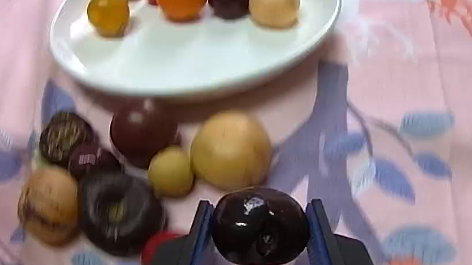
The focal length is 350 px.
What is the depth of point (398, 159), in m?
0.21
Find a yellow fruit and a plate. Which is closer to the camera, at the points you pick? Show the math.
Yellow fruit: at (230, 149), depth: about 18.5 cm
Plate: at (211, 56), depth: about 26.8 cm
Depths: 18.5 < 26.8
Answer: yellow fruit
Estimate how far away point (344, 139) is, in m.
0.22
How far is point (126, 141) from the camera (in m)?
0.19
